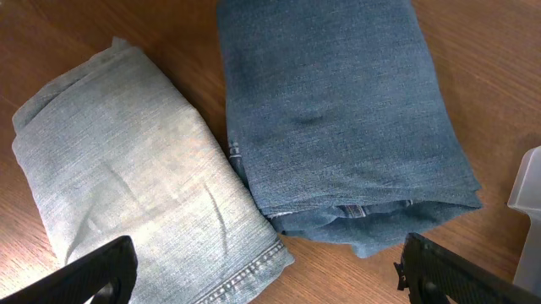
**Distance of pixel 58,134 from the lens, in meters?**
0.227 m

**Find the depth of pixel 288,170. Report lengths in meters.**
0.210 m

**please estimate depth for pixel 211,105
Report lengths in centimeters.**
28.5 cm

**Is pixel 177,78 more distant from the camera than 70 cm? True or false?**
false

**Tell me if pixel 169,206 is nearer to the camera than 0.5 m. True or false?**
true

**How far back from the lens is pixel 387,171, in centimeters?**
20.9 cm

